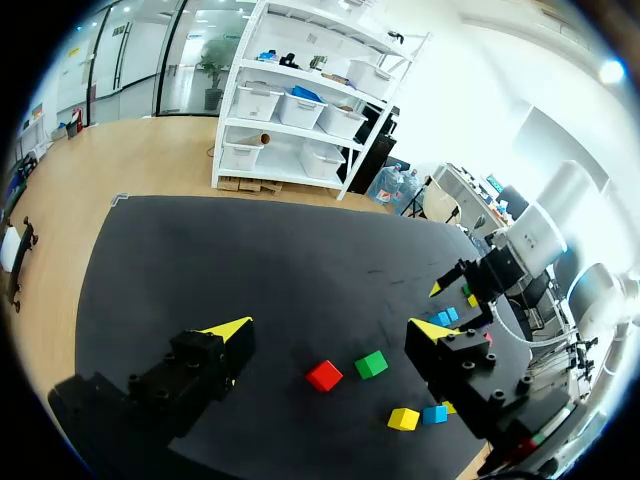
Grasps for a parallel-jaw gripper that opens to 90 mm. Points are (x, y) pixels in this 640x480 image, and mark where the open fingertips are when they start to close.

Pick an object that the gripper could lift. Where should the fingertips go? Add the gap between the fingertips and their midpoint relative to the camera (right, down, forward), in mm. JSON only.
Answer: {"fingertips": [[360, 348], [375, 384]], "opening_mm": 62, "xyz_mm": [55, 176, 265]}

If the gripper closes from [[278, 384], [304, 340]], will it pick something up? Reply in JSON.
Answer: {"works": false, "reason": "misses"}

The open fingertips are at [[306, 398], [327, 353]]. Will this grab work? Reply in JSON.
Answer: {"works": true}

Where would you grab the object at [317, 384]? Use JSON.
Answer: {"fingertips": [[307, 362], [334, 391]]}

